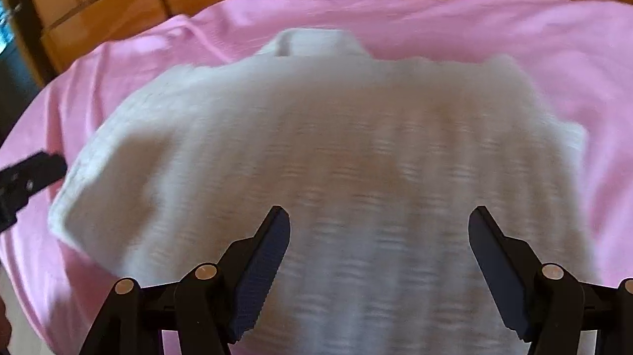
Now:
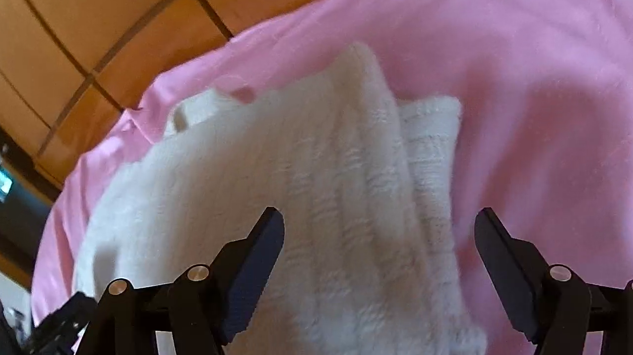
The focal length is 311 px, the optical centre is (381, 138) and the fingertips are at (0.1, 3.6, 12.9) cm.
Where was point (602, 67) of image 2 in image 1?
out of view
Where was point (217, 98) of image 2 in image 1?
[347, 41]
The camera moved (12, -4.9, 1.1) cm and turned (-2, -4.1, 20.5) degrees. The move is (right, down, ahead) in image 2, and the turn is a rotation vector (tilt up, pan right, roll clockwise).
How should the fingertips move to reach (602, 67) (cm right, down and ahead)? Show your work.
Match in image 1: out of view, so can't triangulate
Depth by eye ≈ 19.1 cm
Right of the camera ≈ 17.2 cm
Down from the camera ≈ -5.5 cm
From the fingertips = (right, down, depth) - fingertips = (17.2, -5.5, 19.1) - (0.1, 3.6, 12.9) = (17.1, -9.1, 6.2) cm
Would closing now pinch that exact spot? no
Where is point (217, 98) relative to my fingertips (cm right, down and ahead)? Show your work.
Match in image 1: (347, 41)
Lens distortion: too large to triangulate
Depth by eye ≈ 28.6 cm
Right of the camera ≈ -17.0 cm
Down from the camera ≈ -4.1 cm
From the fingertips = (right, down, depth) - fingertips = (-17.0, -4.1, 28.6) - (0.1, 3.6, 12.9) = (-17.1, -7.7, 15.7) cm
Would closing now pinch that exact spot? no
